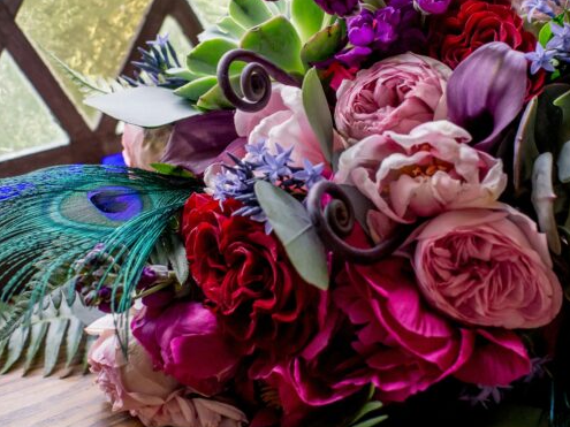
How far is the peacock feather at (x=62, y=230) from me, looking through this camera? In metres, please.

0.942 m

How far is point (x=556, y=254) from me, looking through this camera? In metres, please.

0.880 m

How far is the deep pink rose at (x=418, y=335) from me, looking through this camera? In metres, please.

0.865 m

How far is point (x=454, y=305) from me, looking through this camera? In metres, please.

0.866 m

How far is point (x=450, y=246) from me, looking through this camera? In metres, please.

0.865 m

